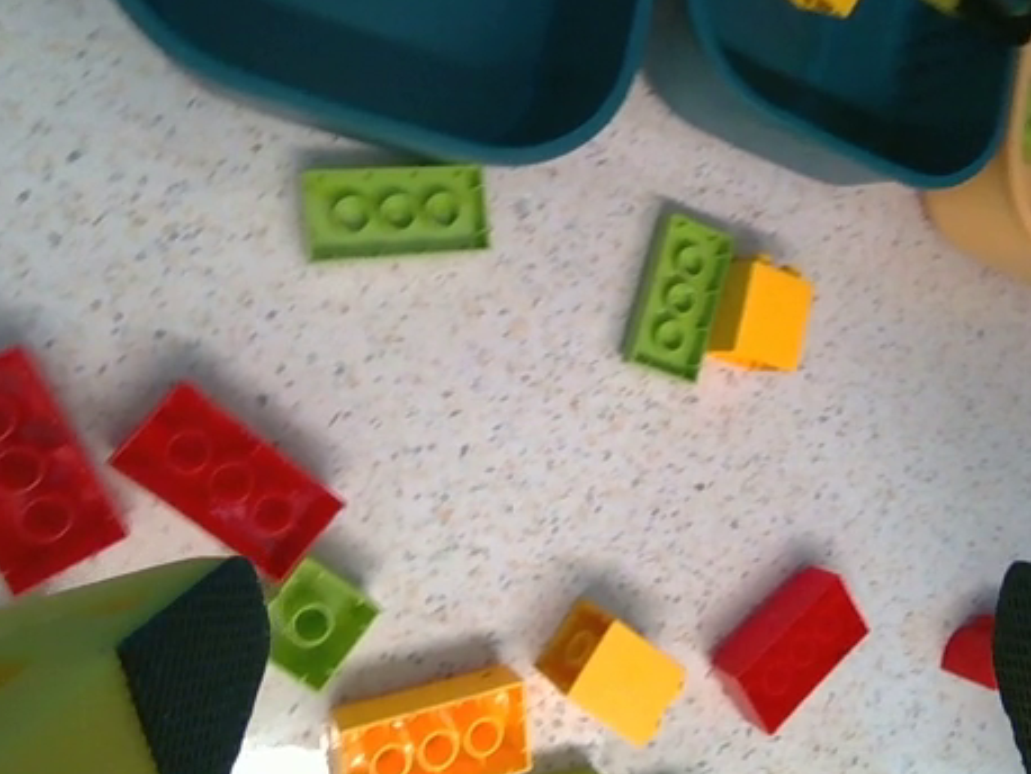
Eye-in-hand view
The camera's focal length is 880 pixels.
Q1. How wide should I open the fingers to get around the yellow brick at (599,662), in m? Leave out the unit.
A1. 0.031

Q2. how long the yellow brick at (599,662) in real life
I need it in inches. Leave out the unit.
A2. 1.9

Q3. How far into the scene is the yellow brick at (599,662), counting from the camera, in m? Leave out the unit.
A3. 0.309

